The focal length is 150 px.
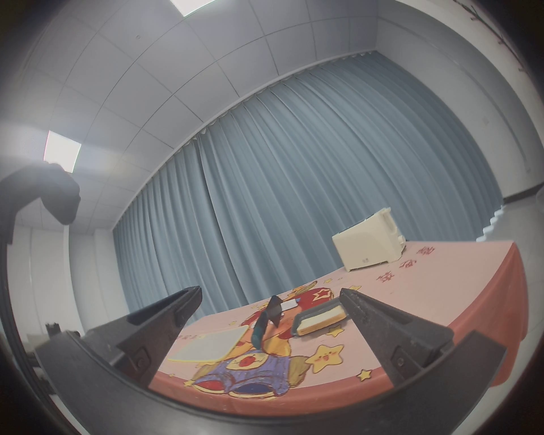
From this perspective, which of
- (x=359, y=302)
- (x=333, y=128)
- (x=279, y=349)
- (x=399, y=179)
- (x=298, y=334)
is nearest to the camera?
(x=359, y=302)

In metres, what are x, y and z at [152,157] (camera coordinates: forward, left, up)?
(1.712, 1.780, 0.892)

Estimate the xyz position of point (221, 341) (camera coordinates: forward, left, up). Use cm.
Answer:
(35.9, 15.7, -38.6)

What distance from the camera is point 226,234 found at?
1361 mm

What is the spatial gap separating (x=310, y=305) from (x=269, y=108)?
189.7 cm

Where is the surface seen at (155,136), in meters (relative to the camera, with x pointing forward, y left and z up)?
(1.481, 1.539, 1.073)

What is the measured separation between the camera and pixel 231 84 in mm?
1382

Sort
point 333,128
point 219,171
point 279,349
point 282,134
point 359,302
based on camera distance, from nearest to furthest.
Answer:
point 359,302
point 279,349
point 333,128
point 282,134
point 219,171

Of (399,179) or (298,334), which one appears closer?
(298,334)

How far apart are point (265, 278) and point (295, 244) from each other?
0.39 meters

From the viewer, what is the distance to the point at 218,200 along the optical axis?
1.45 m

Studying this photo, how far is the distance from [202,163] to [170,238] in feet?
3.37

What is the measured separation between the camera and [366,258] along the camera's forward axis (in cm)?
43.5

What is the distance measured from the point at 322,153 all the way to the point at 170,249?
6.699 feet

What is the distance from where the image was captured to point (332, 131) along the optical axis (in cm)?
121.7

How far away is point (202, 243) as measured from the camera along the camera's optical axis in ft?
4.74

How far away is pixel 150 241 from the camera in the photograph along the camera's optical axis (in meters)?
1.79

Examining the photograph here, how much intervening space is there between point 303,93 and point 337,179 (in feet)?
3.80

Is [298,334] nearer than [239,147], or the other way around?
[298,334]

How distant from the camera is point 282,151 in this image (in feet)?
4.43

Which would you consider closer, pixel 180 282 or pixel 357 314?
pixel 357 314

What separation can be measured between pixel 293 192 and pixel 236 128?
110.6cm

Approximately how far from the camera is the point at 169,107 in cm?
125.6
